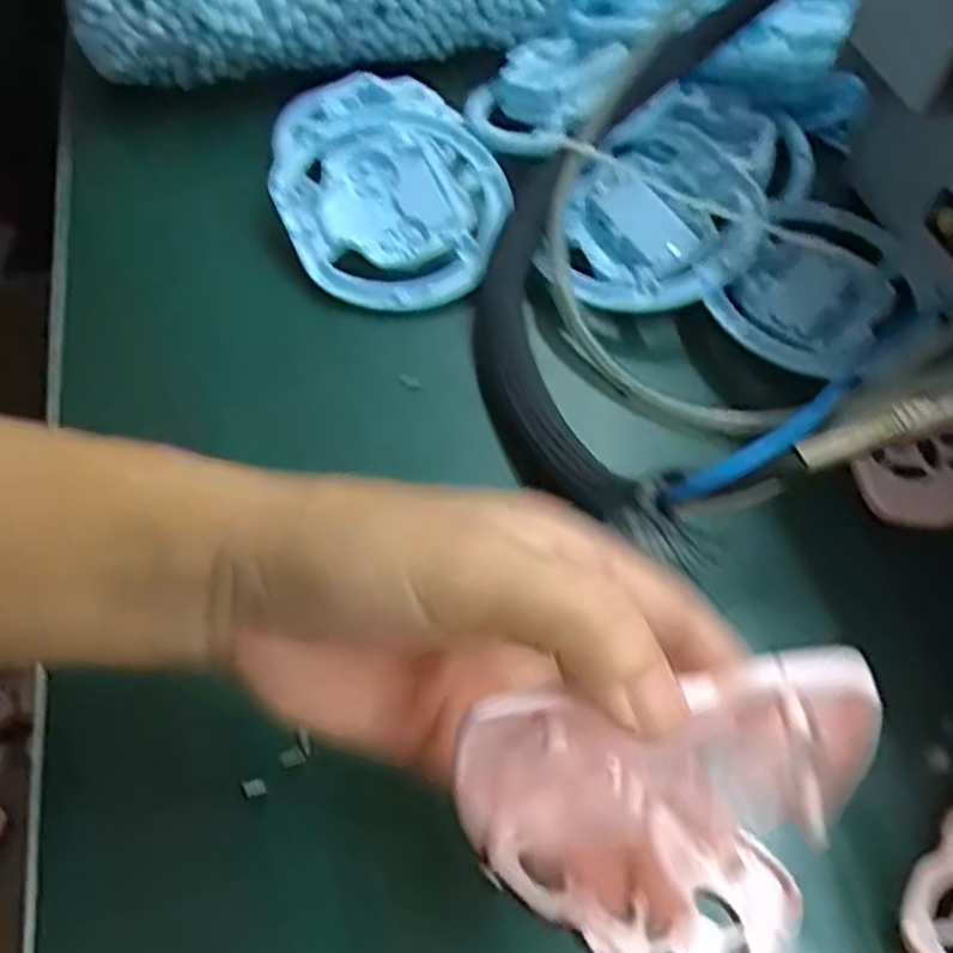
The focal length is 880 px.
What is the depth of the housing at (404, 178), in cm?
41.6
